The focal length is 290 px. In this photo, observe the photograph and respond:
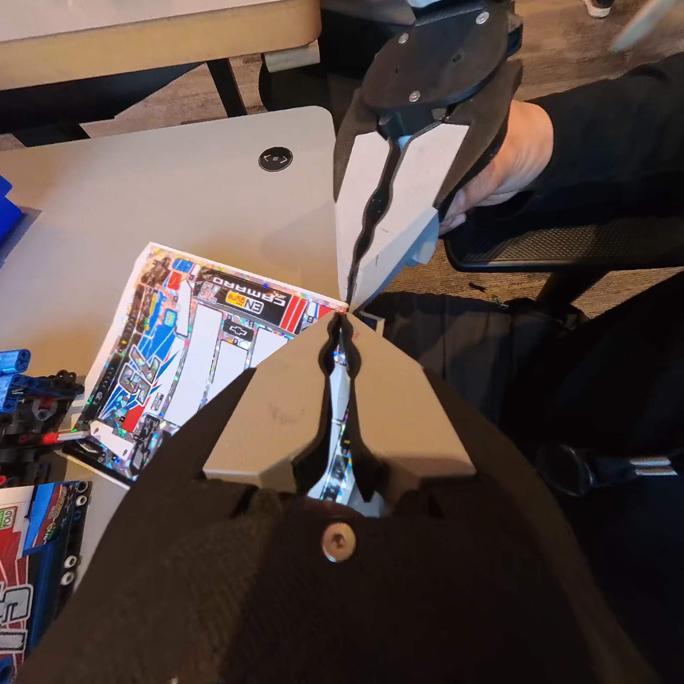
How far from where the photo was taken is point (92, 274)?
0.252m

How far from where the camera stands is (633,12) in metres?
1.414

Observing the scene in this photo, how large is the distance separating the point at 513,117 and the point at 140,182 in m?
0.331

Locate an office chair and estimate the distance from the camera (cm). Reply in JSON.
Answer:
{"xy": [555, 244], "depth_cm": 25.2}

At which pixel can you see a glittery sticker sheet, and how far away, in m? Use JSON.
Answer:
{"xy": [192, 351], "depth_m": 0.192}

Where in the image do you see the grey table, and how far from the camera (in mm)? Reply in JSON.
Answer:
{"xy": [148, 185], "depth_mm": 288}

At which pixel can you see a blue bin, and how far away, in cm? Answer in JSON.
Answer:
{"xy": [5, 211], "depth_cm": 26.5}

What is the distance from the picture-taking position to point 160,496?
0.197 ft

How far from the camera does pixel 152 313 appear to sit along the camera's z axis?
202mm

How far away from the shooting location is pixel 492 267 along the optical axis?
25.4 centimetres

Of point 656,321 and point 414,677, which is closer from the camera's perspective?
point 414,677

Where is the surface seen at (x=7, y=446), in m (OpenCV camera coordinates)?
(-0.205, 0.064, 0.176)

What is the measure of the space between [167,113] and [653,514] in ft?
6.348

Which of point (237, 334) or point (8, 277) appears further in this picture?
point (8, 277)

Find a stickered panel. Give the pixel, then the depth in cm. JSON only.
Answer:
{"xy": [22, 555], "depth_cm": 15.5}

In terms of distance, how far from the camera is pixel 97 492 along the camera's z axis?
18.8 cm

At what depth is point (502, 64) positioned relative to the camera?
130mm

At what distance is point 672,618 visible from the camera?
0.418 feet

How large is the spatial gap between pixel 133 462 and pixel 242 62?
2071 mm

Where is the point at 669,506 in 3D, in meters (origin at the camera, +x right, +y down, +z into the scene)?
(0.151, 0.076, 0.132)

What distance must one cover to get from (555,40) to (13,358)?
2274 mm

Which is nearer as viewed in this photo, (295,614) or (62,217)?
(295,614)
